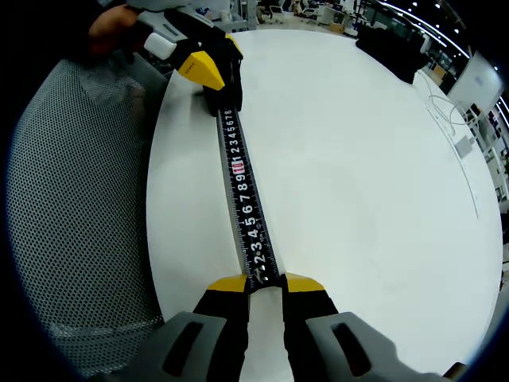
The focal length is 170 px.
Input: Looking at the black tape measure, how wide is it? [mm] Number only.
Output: 25
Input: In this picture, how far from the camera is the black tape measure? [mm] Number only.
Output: 126
